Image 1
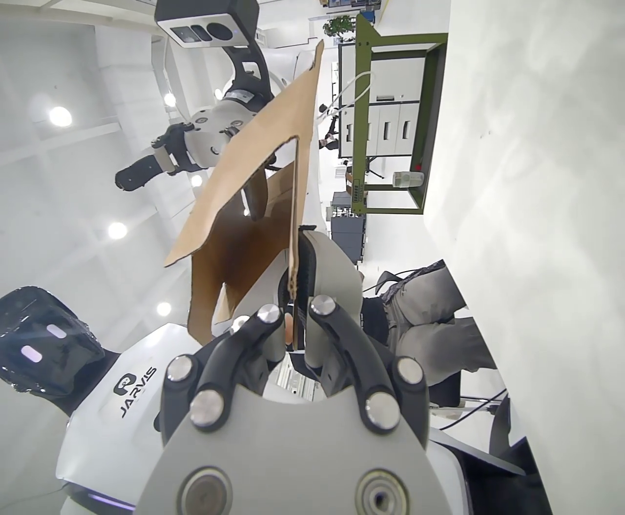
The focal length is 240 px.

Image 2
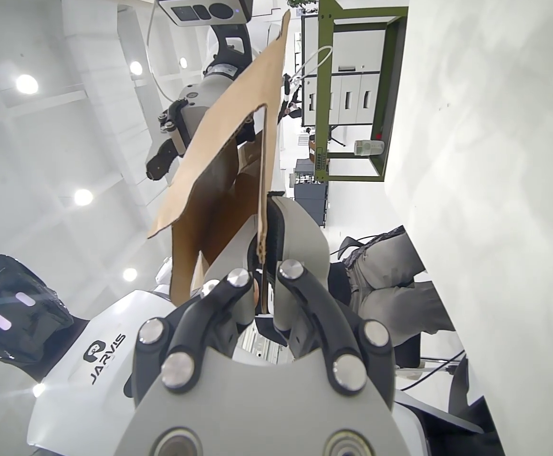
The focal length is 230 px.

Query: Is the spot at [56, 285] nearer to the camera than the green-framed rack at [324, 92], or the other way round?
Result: The green-framed rack at [324, 92]
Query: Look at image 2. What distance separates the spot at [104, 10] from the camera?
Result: 3.31 m
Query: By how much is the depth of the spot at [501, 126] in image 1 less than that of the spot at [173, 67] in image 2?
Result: 4.41 m
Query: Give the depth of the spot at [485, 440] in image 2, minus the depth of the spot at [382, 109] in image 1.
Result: -1.05 m
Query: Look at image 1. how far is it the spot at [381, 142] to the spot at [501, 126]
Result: 1.60 m
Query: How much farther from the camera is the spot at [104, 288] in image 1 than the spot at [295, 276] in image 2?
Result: 3.36 m
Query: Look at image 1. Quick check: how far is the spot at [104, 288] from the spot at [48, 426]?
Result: 2.09 m
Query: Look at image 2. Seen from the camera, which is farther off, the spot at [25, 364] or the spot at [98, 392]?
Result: The spot at [25, 364]
